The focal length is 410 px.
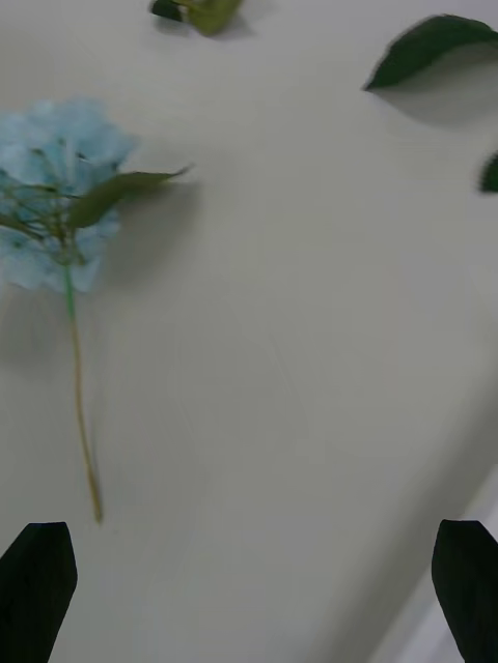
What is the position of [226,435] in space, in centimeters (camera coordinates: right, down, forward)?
(-1.2, 7.5, 29.8)

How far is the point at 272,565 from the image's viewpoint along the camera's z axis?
0.272 metres

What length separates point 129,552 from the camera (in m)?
0.299

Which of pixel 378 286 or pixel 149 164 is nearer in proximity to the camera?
pixel 378 286

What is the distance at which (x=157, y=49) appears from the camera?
1.286 ft

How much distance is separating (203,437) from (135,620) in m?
0.137

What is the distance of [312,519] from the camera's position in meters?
0.272

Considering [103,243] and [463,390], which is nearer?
[463,390]

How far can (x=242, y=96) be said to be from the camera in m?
0.356

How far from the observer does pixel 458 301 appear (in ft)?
0.906

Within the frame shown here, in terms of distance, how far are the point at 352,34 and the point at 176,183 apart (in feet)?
0.636

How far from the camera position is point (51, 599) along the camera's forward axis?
0.281 ft

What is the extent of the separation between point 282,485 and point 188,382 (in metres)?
0.102

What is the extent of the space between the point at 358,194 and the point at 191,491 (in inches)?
10.05

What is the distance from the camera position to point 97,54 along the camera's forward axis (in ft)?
1.350

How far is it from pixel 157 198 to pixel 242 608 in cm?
32.4

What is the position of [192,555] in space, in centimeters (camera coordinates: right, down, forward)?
(-3.6, 15.8, 28.7)

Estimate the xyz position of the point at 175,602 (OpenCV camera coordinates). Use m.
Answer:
(-0.048, 0.189, 0.283)

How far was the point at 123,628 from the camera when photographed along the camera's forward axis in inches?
11.36

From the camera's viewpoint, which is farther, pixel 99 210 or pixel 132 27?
pixel 132 27

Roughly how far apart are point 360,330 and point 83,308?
231 mm
